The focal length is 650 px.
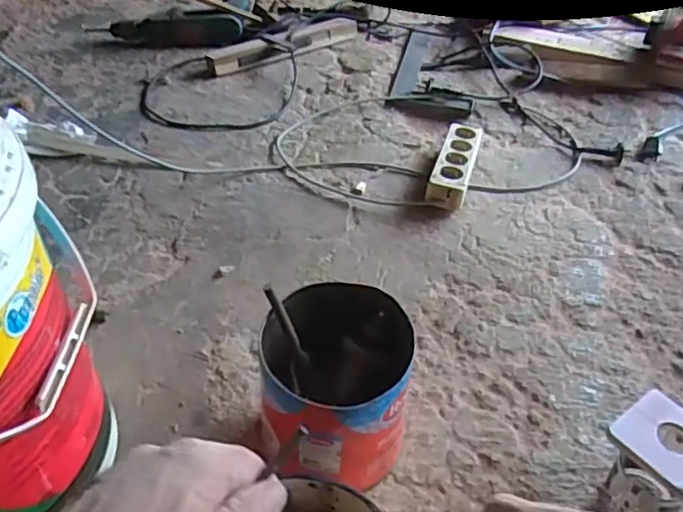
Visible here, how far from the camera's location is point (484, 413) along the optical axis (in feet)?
2.366

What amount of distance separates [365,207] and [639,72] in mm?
640

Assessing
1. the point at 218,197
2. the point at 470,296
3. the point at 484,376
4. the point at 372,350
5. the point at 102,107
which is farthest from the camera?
the point at 102,107

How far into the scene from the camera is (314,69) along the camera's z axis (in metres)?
1.283

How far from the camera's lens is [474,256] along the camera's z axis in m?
0.900

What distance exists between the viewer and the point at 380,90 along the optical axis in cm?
124.1

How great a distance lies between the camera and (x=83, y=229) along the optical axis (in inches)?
37.74

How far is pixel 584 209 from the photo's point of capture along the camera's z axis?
995 millimetres

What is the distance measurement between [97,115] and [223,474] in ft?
3.257

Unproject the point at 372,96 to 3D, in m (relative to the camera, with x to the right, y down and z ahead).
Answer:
(0.059, -0.302, 1.226)

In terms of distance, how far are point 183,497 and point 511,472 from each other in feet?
1.562

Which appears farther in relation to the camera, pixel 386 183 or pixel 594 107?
pixel 594 107

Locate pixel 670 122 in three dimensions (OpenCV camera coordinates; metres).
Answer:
(0.597, -0.243, 1.146)

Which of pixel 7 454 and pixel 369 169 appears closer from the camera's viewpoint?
pixel 7 454

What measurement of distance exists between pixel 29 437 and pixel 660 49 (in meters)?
1.182

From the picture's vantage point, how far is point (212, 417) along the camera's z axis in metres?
0.714

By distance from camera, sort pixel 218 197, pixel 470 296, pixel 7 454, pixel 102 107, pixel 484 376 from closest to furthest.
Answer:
pixel 7 454 → pixel 484 376 → pixel 470 296 → pixel 218 197 → pixel 102 107

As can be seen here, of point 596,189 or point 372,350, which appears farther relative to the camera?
point 596,189

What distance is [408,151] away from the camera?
1090 millimetres

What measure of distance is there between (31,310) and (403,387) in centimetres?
30.4

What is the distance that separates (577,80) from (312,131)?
0.524 meters

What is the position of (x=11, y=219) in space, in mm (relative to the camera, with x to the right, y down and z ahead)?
(-222, -25, 453)

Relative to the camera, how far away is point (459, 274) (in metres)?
0.877
